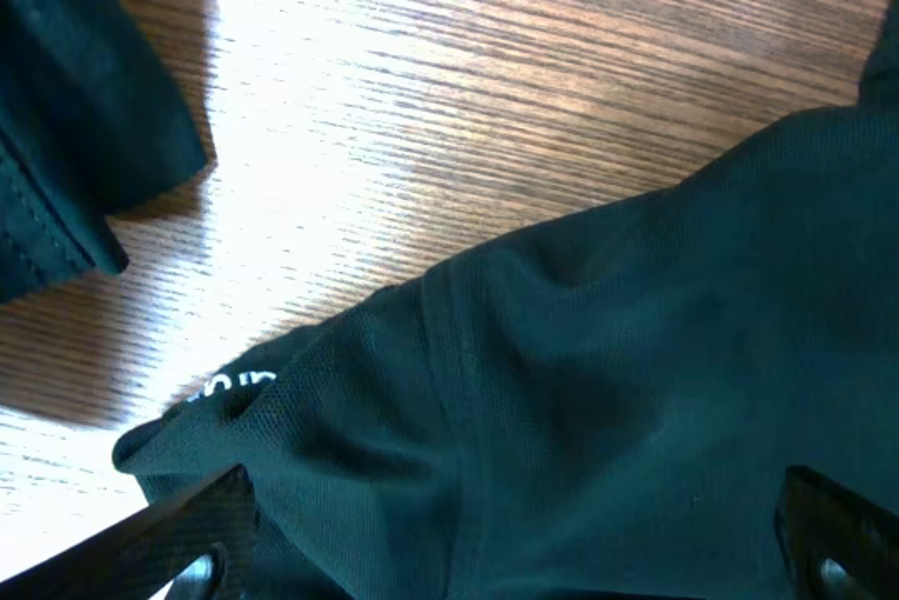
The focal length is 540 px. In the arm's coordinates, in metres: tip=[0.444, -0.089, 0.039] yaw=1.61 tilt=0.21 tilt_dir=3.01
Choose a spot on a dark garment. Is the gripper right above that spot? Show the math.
Dark garment: at (525, 434)
Where the gripper would land: (511, 410)
Error right in the picture ≈ 0.003 m
Error up in the picture ≈ -0.007 m
Picture right, in the arm's axes = (cos(yaw), sin(yaw)) = (cos(1.61), sin(1.61)) = (-0.039, 0.999)
Picture up, in the arm's axes = (-sin(yaw), cos(yaw)) = (-0.999, -0.039)
Move = error right × picture right + error up × picture up = 0.003 × (-0.039, 0.999) + (-0.007) × (-0.999, -0.039) = (0.007, 0.003) m
Goal = tip + move = (0.444, -0.089) + (0.007, 0.003) = (0.451, -0.086) m
Distance to move = √(0.007² + 0.003²) = 0.008 m
Lined up (within 0.02 m)? 0.008 < 0.02, so yes
